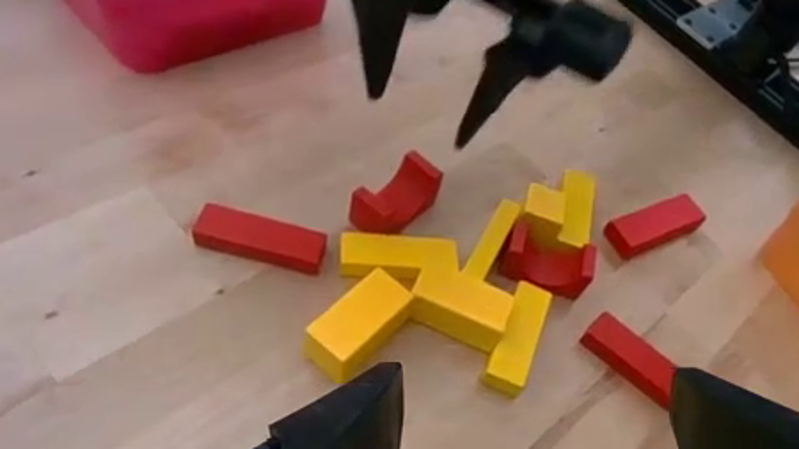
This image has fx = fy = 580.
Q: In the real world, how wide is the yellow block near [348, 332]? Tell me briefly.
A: About 1.4 inches, judging by the image.
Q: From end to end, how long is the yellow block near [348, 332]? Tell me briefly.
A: Estimated 2.6 inches.
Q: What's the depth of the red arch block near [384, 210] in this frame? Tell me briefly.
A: Around 15.0 inches.
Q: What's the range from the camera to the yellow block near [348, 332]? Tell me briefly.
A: 12.6 inches, roughly.
